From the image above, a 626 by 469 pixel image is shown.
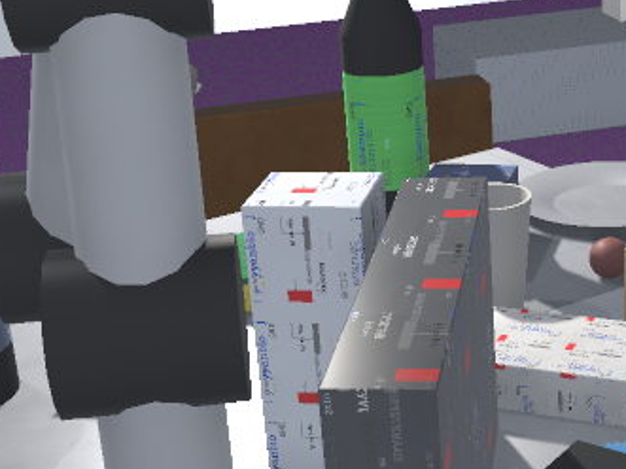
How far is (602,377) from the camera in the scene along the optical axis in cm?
94.0

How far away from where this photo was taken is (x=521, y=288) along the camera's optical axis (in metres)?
1.116

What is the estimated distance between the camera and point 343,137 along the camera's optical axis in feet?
9.564

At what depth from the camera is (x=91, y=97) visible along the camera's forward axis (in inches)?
26.98

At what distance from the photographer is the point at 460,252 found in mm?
779

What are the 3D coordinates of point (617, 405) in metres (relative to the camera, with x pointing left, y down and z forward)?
(-0.205, 0.115, 0.941)

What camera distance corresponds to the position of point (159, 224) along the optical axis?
0.697 meters

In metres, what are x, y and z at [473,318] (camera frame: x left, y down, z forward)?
(-0.091, 0.048, 0.797)

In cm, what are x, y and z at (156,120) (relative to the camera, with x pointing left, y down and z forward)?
(7.6, -5.6, 69.0)

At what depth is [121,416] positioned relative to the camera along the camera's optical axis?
722 millimetres

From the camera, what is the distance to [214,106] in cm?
292.6

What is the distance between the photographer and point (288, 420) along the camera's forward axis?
35.19 inches
